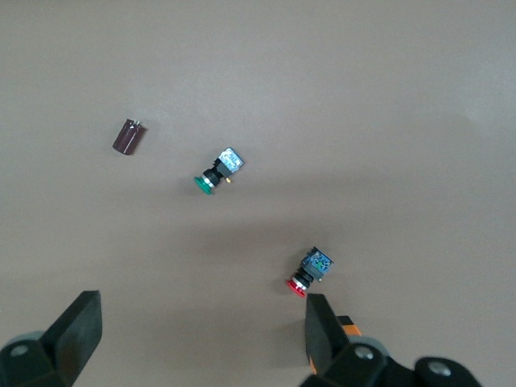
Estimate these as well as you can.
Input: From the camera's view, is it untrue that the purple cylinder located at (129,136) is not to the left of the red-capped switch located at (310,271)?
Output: Yes
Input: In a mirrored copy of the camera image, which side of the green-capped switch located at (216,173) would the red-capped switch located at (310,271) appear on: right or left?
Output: Left
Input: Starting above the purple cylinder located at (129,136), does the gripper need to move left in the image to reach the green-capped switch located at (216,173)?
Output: No
